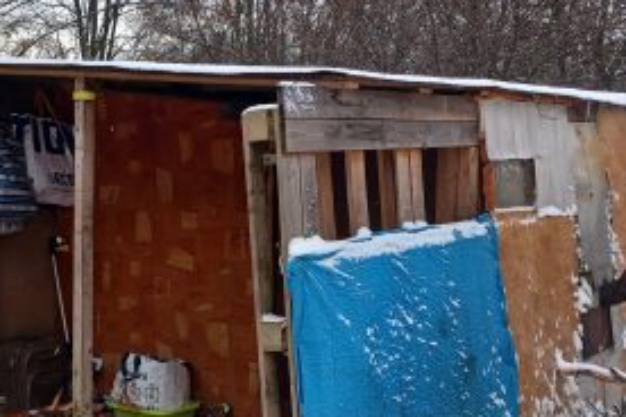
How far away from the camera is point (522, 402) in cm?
543

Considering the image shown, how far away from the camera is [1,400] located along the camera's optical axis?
6.42m

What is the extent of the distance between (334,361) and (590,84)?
13736 mm

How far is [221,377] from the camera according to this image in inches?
257

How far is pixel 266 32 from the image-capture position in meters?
20.9

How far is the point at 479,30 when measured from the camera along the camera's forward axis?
16850mm

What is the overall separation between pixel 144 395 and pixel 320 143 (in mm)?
2822

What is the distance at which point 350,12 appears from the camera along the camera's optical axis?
19927 mm

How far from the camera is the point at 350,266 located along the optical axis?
13.8ft

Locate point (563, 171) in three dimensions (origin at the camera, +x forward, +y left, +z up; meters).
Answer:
(6.36, -1.48, 0.21)

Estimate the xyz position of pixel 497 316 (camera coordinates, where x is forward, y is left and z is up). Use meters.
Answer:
(5.24, -0.92, -0.55)

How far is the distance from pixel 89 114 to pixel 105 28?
1357 centimetres

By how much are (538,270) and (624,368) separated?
66.0 inches

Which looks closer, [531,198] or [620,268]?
[531,198]

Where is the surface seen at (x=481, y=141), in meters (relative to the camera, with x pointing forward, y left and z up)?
(5.38, -0.85, 0.33)

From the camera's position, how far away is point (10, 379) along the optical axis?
6.48 meters

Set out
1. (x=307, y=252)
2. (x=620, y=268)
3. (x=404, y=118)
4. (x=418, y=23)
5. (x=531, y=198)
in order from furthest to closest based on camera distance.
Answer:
1. (x=418, y=23)
2. (x=620, y=268)
3. (x=531, y=198)
4. (x=404, y=118)
5. (x=307, y=252)

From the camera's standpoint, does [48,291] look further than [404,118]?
Yes

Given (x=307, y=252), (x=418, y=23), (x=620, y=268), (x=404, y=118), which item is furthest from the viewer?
(x=418, y=23)

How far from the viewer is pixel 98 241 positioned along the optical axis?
22.7 feet

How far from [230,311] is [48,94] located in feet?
6.43

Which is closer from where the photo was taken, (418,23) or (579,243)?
(579,243)

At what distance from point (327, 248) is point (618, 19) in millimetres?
13944
